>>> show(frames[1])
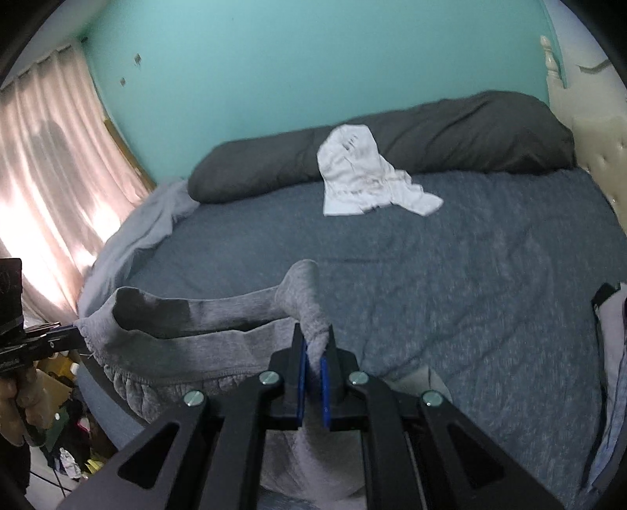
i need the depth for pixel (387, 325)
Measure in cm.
Around 42.9 centimeters.
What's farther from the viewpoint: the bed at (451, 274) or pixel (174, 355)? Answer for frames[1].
Probably the bed at (451, 274).
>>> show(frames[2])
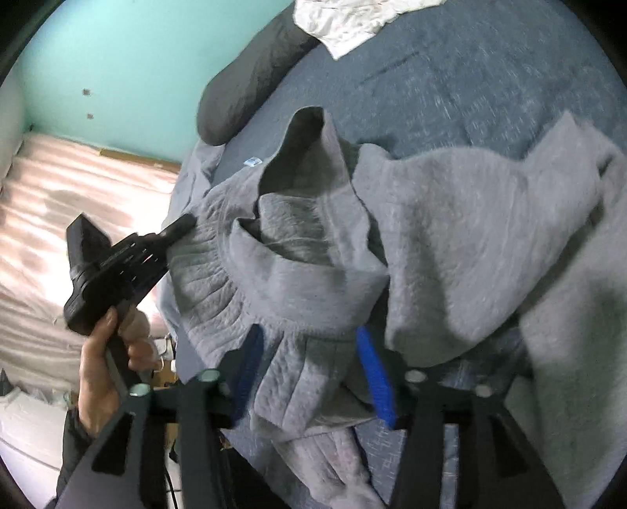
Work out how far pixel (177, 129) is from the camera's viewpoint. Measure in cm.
Pixel (177, 129) sits about 128.3 centimeters away.
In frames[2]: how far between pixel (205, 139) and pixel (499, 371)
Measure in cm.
Somewhere around 129.9 centimeters.
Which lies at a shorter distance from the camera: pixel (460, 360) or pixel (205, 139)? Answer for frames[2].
Pixel (460, 360) sits closer.
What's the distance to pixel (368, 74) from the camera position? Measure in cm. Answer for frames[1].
Depth: 74.8 centimeters.
